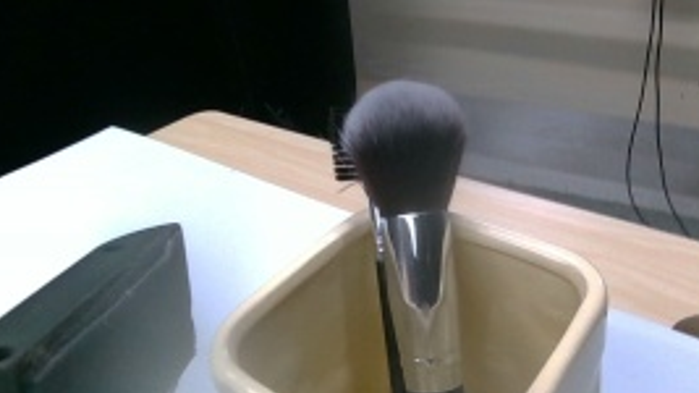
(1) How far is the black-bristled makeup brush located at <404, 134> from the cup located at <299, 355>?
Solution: 7.2 cm
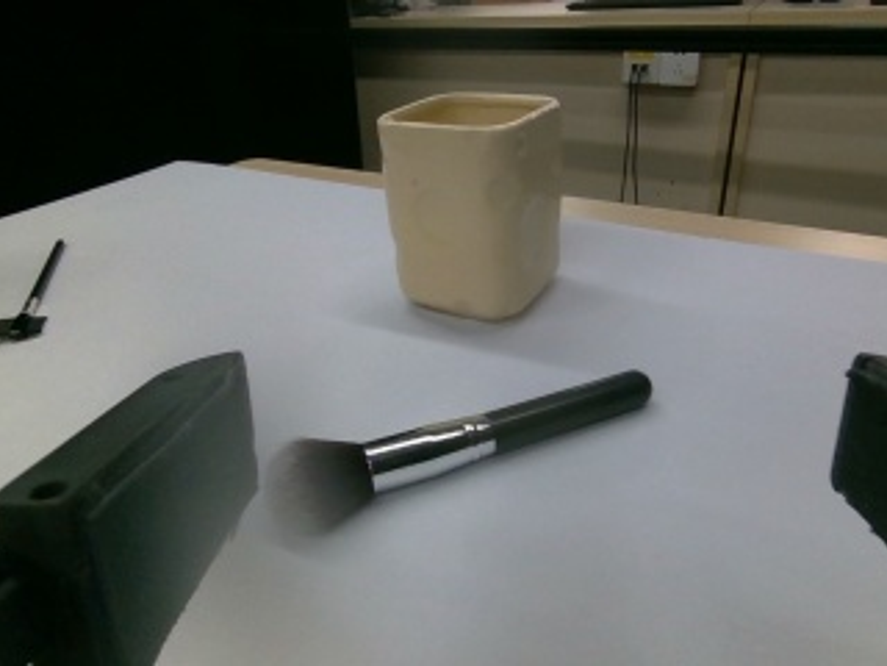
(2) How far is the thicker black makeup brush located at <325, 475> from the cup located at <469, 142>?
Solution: 16.5 cm
